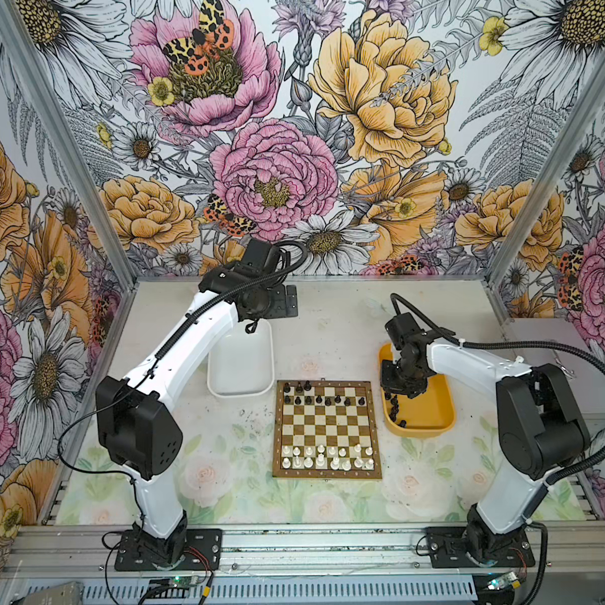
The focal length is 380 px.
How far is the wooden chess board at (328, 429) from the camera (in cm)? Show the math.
Real span ≈ 23.5 cm
Opposite edges: (327, 478), (329, 380)
Apparent span = √((329 − 327)² + (478 − 380)²) = 98 px
Distance = focal length × real span ÷ apparent span = 380 × 23.5 ÷ 98 = 91.1 cm
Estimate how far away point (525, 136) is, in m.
0.943
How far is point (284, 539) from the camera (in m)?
0.775
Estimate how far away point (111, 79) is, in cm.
84.2
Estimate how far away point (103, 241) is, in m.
1.122
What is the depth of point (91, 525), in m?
0.786
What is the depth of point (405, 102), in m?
0.887
